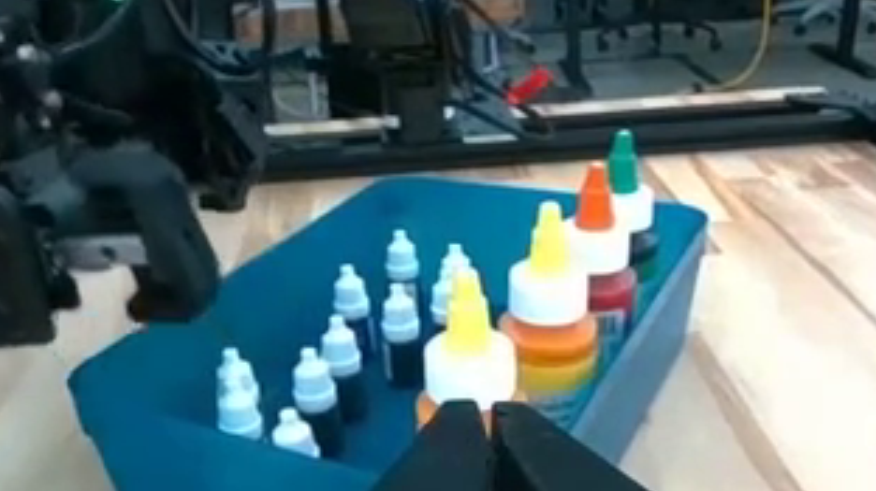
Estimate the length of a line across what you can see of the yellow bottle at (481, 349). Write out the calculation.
True span ≈ 2.6 cm
Opposite edges: (425, 349), (515, 349)
Span in the image = 515 − 425 = 90 px
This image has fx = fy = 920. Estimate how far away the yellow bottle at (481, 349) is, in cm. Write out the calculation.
Depth = focal length × true span ÷ span in the image = 920 × 2.6 ÷ 90 = 26.6 cm
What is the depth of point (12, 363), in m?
0.483
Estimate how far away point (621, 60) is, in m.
3.618
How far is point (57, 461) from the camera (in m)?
0.398
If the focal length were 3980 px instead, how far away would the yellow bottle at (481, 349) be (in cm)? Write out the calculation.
Depth = focal length × true span ÷ span in the image = 3980 × 2.6 ÷ 90 = 115.0 cm
